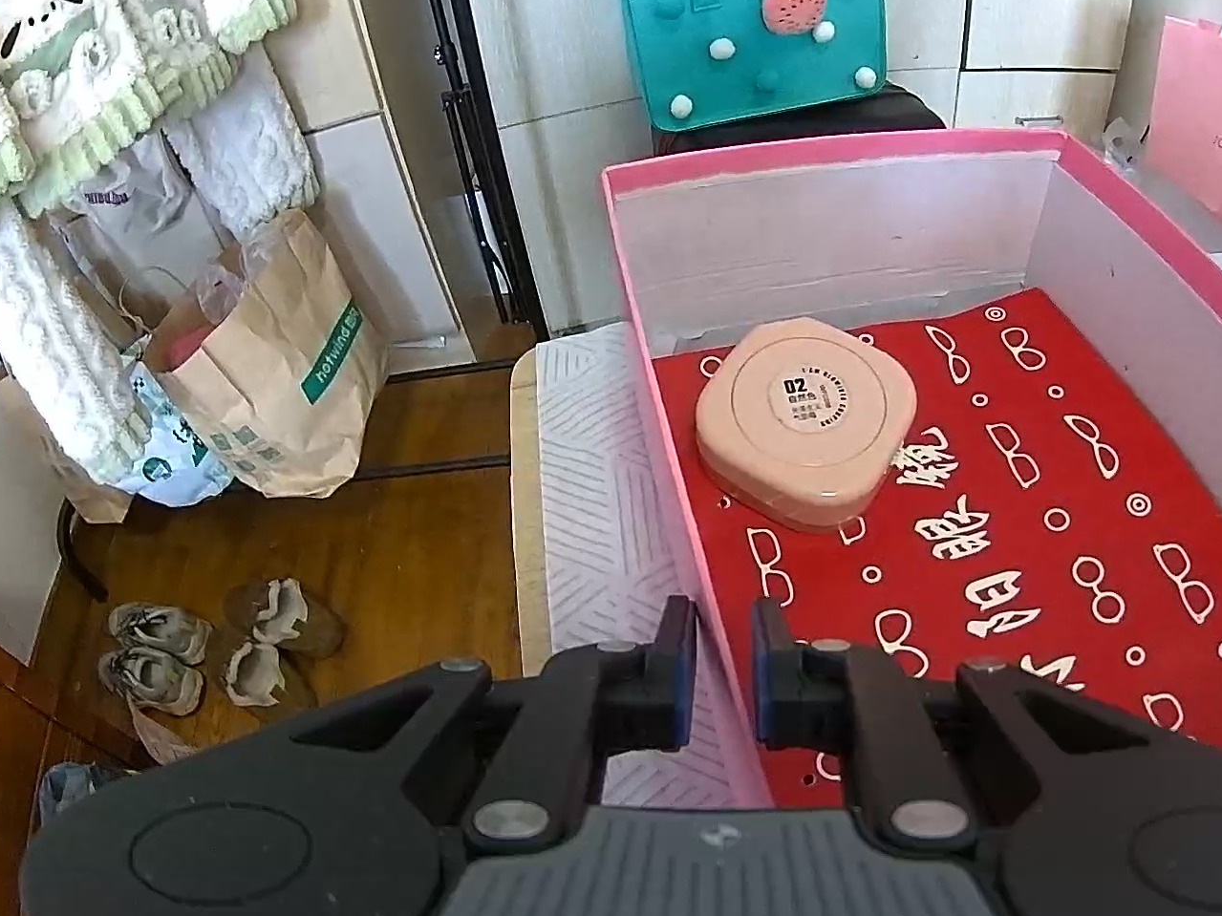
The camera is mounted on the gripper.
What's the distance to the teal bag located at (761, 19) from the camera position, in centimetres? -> Its depth is about 68.6 cm.
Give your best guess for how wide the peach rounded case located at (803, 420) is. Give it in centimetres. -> About 7.3 cm.
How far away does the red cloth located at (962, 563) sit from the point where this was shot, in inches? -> Depth: 9.4 in.
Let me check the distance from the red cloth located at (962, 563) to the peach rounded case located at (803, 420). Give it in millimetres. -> Straight line: 77 mm.
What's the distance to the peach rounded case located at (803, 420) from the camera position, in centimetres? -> About 25.8 cm.
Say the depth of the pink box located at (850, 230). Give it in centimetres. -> About 28.8 cm from the camera.
